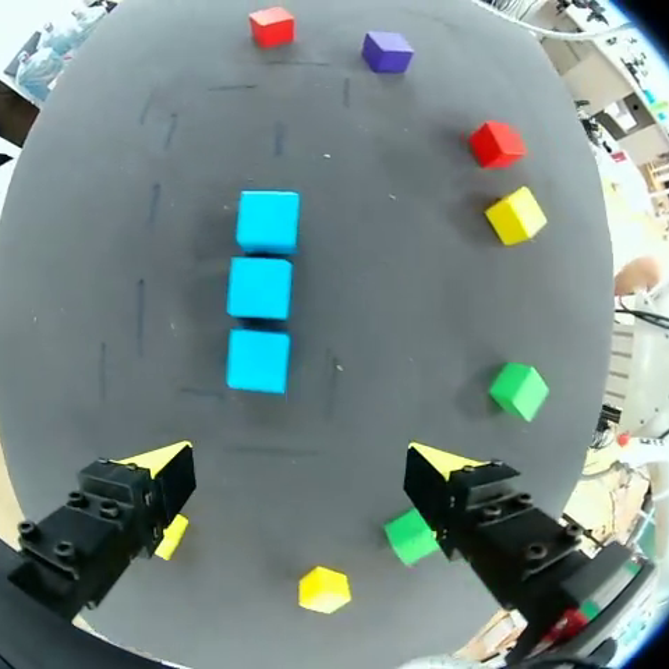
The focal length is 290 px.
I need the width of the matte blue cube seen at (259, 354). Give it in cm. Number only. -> 3.1
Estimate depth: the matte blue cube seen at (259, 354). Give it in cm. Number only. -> 15.0
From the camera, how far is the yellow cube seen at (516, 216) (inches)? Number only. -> 5.8
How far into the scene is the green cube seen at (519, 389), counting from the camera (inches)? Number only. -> 6.1
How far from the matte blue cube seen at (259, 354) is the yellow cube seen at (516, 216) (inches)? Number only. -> 7.6
